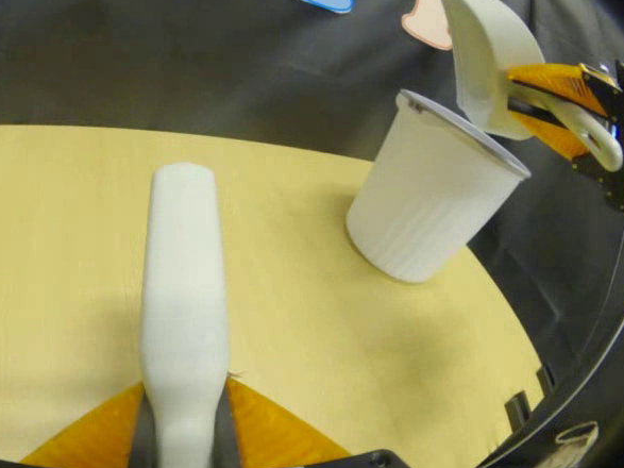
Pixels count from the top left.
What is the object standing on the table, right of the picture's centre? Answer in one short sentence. It is a white bin with a grey rim.
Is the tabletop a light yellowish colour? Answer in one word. Yes
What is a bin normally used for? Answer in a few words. Holding rubbish
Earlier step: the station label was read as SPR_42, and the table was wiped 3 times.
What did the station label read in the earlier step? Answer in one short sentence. The station label read SPR_42.
Estimate the camera's range to the bin seen at (425,187). The camera is 45.1 cm from the bin seen at (425,187).
